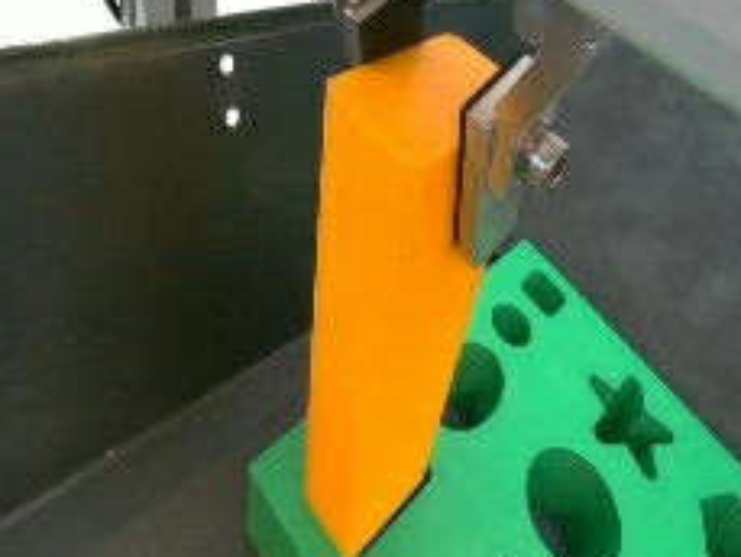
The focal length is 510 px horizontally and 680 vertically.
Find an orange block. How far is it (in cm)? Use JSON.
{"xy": [396, 293], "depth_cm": 12.8}
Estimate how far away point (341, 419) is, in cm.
16.5
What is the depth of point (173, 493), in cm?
25.7
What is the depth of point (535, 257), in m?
0.358
